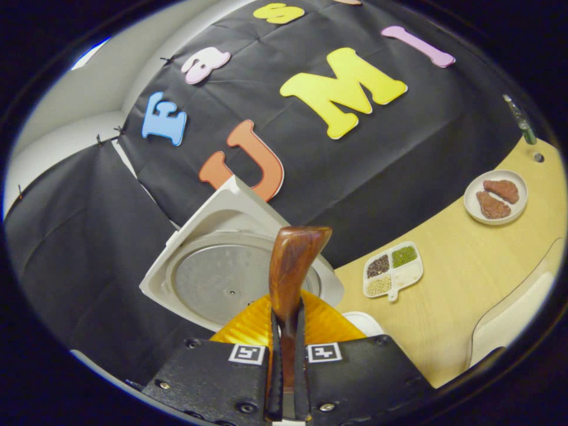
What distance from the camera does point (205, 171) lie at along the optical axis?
64.0cm

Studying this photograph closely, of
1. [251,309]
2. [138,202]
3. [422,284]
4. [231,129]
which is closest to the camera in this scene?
[251,309]

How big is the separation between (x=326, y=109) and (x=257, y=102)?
0.239 meters

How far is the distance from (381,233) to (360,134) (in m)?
0.384

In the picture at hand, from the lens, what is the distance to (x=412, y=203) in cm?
53.4

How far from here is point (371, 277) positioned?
1.465 ft

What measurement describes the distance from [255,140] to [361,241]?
53.6cm

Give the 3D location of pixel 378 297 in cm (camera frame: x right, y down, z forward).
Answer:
(22.8, 23.1, 37.4)

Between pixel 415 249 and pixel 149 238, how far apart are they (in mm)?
1025

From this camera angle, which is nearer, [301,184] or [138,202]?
[301,184]

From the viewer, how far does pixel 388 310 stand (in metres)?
0.318

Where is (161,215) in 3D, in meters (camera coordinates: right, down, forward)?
(-0.532, 0.011, 0.704)

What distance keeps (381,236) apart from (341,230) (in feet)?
0.507

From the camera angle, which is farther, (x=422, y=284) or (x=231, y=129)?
(x=231, y=129)

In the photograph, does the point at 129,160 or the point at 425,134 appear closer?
the point at 425,134

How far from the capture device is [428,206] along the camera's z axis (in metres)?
0.516

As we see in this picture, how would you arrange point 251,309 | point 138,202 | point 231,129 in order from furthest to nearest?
point 138,202, point 231,129, point 251,309

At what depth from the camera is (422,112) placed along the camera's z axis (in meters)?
0.401

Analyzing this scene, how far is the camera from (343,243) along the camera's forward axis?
63.5cm

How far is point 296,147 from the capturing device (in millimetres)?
575

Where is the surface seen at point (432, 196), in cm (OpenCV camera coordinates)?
(50.6, -6.6, 50.1)

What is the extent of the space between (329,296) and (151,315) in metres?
0.777

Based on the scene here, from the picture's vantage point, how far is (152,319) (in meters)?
0.516
